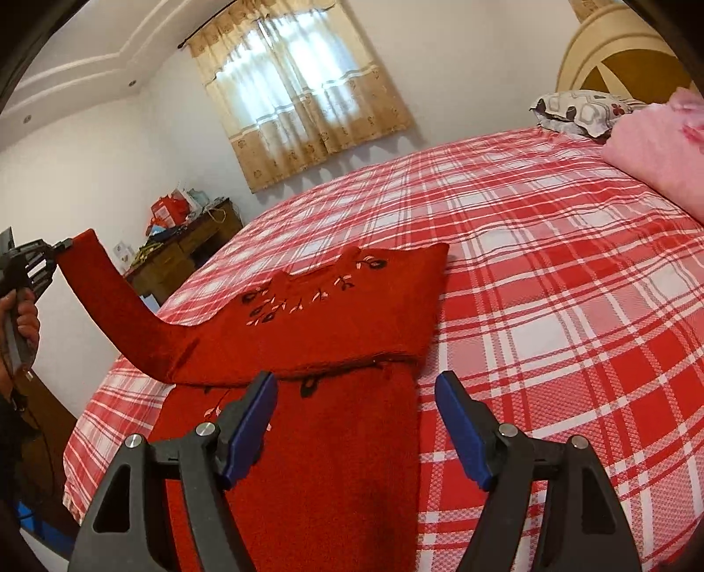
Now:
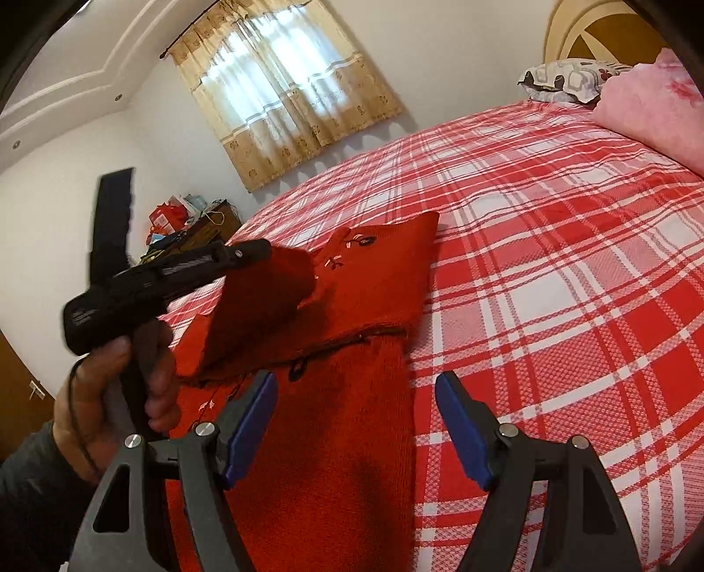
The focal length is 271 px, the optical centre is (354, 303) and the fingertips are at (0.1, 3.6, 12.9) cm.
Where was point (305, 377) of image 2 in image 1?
[316, 395]
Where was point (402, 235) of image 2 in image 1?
[413, 263]
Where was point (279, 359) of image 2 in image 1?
[288, 373]
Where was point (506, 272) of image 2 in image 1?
[509, 310]
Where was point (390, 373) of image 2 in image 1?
[399, 398]
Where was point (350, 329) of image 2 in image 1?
[359, 352]
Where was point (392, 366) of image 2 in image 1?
[402, 392]
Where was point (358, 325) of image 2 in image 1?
[368, 348]
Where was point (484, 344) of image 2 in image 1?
[485, 376]
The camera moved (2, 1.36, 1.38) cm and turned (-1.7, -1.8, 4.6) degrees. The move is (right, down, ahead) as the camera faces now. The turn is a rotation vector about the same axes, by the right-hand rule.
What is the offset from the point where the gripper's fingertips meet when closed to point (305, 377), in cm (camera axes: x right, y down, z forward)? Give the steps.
In image 1: (316, 395)
Lens distortion: small
Without the rotation = (316, 395) rotated by (1.7, 1.8, -4.6) degrees = (332, 388)
Parallax in x = 332 - 305 = 27 px
Pixels from centre = 332 - 354 = -22 px
Depth = (focal length × move right - pixels from centre × move ahead) / parallax = (271 × 2 - (-22) × 1.38) / 27 = (542 - (-30.36)) / 27 = 572.36 / 27 = 21.2 cm
Right of the camera ≈ -4.0 cm
Down from the camera ≈ 6.1 cm
From the fingertips = (right, down, depth) - fingertips = (-4.0, 6.1, 21.2) - (0.1, 3.6, 12.9) = (-4.1, 2.5, 8.3) cm
Between the fingers? no
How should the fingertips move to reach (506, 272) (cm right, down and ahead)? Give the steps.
In image 1: (509, 310)
Lens distortion: too large to triangulate
Estimated depth ≈ 19.4 cm
Right of the camera ≈ 12.3 cm
Down from the camera ≈ -2.5 cm
From the fingertips = (right, down, depth) - fingertips = (12.3, -2.5, 19.4) - (0.1, 3.6, 12.9) = (12.2, -6.1, 6.5) cm
Between the fingers? no
